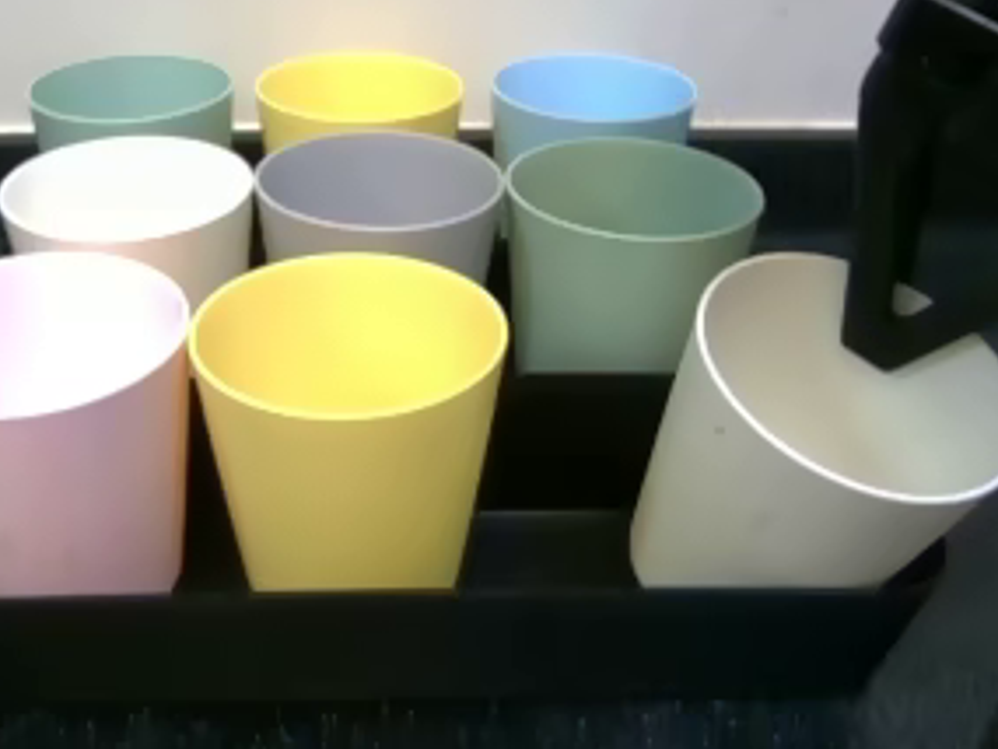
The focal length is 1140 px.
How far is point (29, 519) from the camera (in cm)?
25.2
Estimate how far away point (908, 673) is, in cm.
29.5
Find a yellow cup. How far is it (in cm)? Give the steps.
Position in the image: (351, 337)
Endpoints: (348, 253), (348, 586)
Size in pixels = 586 − 253 = 333 px
True size ≈ 8.6 cm
Depth = focal length × true size / size in pixels = 1140 × 8.6 / 333 = 29.4 cm
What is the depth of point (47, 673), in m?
0.27
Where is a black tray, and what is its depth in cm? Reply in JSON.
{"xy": [548, 631], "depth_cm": 26.9}
